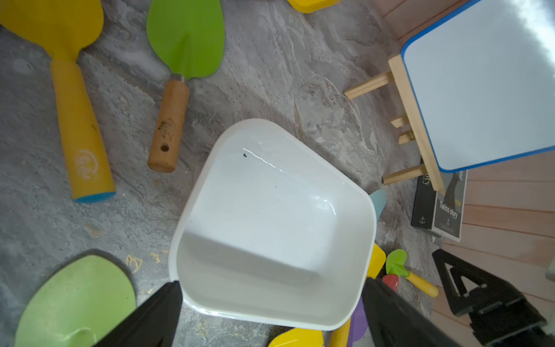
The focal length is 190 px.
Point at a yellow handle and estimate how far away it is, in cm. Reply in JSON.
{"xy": [91, 182], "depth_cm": 14.3}
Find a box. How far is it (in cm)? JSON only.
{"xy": [438, 206], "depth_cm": 43.3}
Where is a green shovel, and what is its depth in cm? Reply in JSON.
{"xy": [186, 33], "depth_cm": 19.5}
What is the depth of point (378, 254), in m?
0.35
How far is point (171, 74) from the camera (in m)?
0.20
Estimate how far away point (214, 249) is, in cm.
21.8
